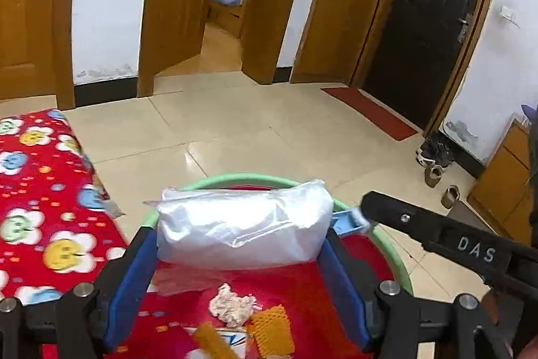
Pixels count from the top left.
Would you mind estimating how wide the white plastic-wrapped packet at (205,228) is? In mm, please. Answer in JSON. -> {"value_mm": 32}
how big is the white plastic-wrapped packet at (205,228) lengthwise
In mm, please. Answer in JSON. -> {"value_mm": 66}
